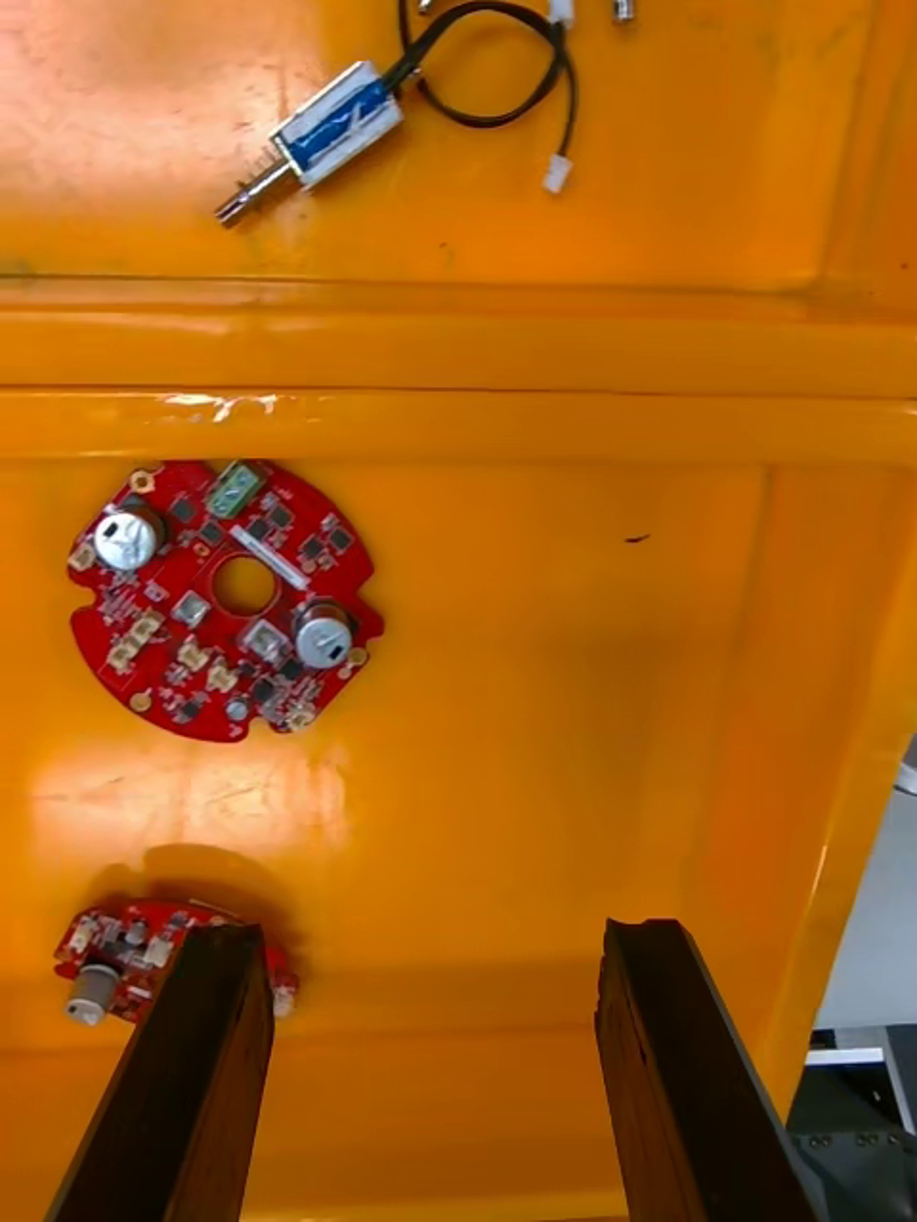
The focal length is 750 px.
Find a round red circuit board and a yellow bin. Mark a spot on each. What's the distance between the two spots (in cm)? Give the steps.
Round red circuit board: at (167, 642), depth ~ 23.3 cm
Yellow bin: at (721, 319), depth ~ 15.6 cm
Gap in the image plane ~ 16.1 cm
Depth gap = 23.3 - 15.6 = 7.7 cm
Total distance = sqrt(gap in the image plane**2 + depth gap**2) = sqrt(16.1**2 + 7.7**2) = 17.8 cm
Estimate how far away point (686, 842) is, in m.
0.30
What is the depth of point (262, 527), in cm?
22.9
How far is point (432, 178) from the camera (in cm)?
19.9
